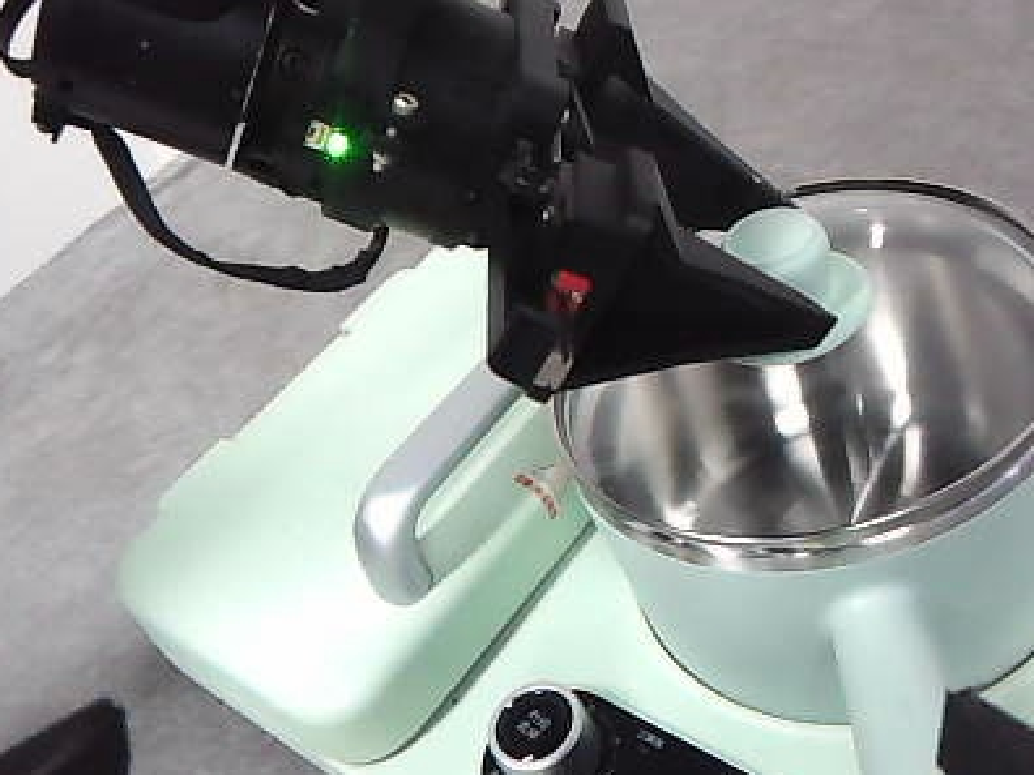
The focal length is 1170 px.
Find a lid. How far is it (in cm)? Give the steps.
Location: (956, 324)
Endpoints: (661, 549), (1027, 230)
Size in pixels = √((1027 − 661)² + (549 − 230)²) = 486 px
Real size ≈ 14.6 cm
Depth = focal length × real size / size in pixels = 1170 × 14.6 / 486 = 35.1 cm
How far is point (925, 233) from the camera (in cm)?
37.0
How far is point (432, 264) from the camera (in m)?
0.561
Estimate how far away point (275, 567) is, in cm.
45.0
